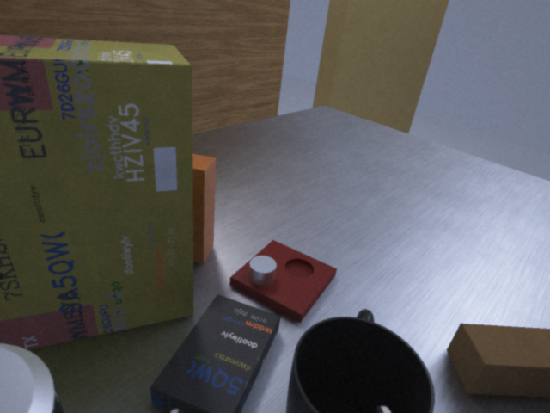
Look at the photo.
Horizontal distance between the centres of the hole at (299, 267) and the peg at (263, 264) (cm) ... 3.9 cm
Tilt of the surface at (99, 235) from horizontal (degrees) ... 90°
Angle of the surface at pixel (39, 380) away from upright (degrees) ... 45°
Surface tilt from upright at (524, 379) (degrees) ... 0°
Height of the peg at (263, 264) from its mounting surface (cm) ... 1.4 cm
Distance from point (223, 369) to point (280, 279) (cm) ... 10.7 cm
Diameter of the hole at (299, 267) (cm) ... 2.8 cm
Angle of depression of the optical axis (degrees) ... 31°
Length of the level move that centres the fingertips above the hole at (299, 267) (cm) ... 17.6 cm
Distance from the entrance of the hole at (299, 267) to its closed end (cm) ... 0.5 cm
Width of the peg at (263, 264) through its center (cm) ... 2.4 cm
